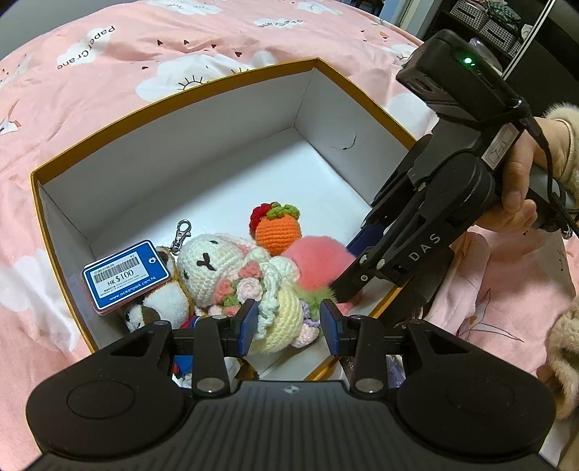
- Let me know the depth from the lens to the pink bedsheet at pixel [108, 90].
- 28.0 centimeters
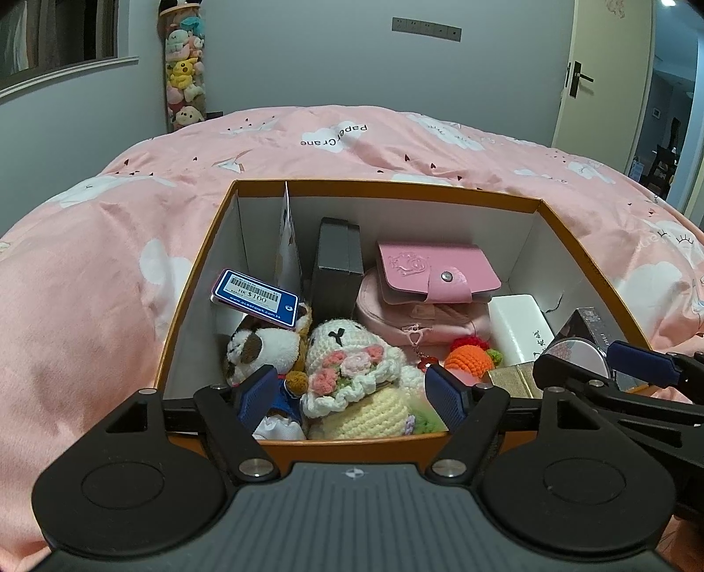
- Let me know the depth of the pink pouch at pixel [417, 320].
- 26.7 centimeters
